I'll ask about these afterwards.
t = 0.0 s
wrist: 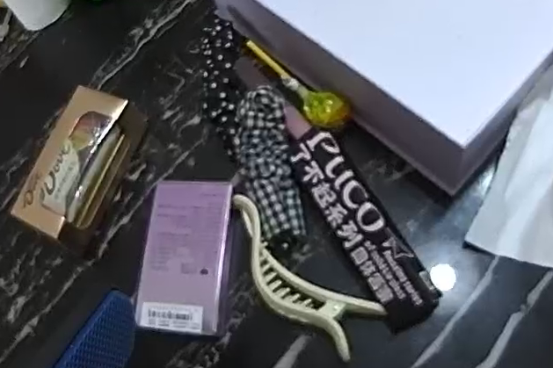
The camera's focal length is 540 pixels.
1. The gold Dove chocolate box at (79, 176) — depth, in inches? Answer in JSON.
{"value_in": 11.8}
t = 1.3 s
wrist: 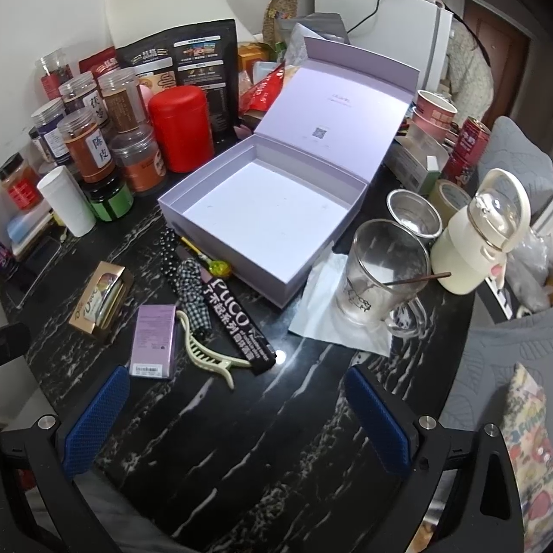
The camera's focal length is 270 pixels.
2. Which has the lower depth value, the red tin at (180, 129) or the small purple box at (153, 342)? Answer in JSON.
{"value": "small purple box"}
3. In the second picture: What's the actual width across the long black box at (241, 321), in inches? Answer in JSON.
{"value_in": 1.2}
